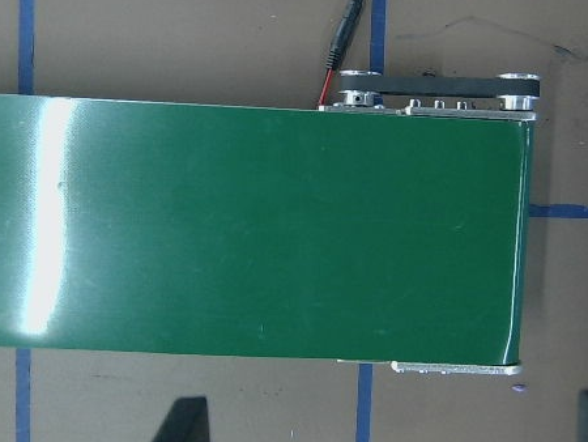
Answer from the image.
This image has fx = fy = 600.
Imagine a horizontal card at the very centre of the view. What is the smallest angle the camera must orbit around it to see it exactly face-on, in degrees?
About 8 deg

